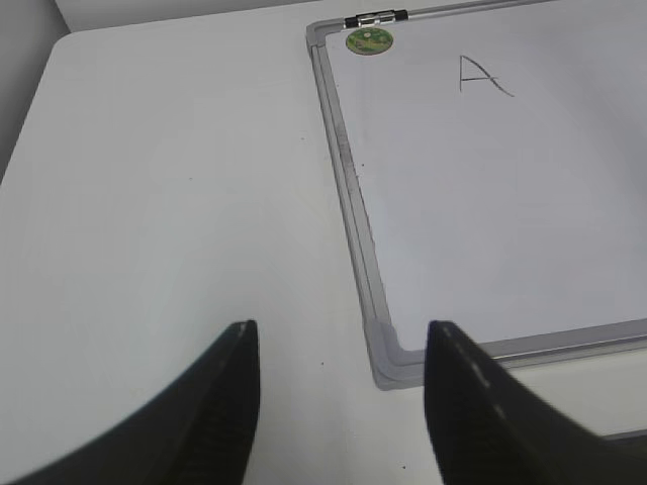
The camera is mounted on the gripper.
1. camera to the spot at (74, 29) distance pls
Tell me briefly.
Around 72.1 cm.
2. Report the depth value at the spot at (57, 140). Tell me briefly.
Depth: 53.1 cm.
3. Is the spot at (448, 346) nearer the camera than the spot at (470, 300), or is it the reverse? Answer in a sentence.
The spot at (448, 346) is in front.
